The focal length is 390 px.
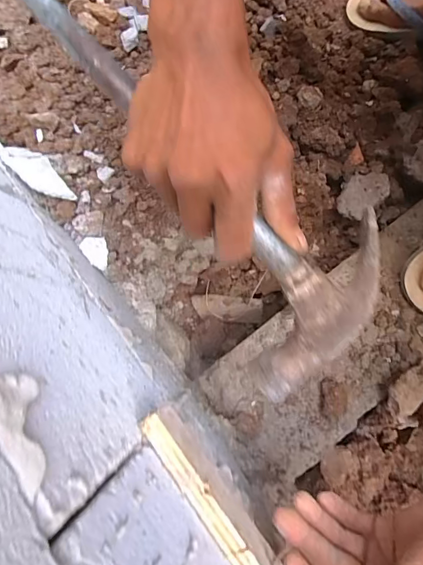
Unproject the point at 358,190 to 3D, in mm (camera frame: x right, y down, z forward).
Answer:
(196, -128, 473)

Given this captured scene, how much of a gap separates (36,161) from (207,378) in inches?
12.33

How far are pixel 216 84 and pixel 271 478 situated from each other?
0.42m

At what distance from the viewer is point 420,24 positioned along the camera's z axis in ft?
1.51

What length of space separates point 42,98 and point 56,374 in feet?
1.15

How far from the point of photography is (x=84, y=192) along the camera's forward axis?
0.43m

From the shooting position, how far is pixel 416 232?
48.0cm

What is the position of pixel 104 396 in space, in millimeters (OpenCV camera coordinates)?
(-59, 59, 261)

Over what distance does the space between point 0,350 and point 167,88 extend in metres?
0.15

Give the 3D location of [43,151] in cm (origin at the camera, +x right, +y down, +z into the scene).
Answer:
(-17.3, -14.8, 41.7)

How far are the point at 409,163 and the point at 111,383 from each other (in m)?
0.43

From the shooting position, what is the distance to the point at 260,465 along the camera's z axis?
476 mm

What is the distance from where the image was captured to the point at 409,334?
18.48 inches

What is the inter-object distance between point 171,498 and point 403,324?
1.147ft

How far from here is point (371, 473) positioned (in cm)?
47.2

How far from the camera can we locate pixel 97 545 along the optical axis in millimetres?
175

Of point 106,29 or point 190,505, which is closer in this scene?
point 190,505

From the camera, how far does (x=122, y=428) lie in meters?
0.25

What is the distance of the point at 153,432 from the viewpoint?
0.27 meters
